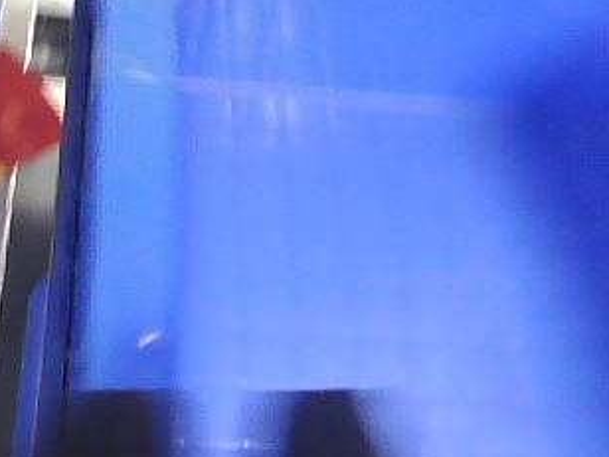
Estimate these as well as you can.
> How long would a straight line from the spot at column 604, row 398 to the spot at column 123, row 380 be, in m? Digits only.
0.263
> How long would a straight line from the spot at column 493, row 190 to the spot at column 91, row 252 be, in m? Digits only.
0.276
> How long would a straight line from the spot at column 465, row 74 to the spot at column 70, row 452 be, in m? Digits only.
0.358
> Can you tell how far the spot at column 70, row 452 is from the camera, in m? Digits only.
0.098
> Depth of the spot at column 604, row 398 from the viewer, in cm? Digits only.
39.4
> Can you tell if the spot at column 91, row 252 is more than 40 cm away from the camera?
No
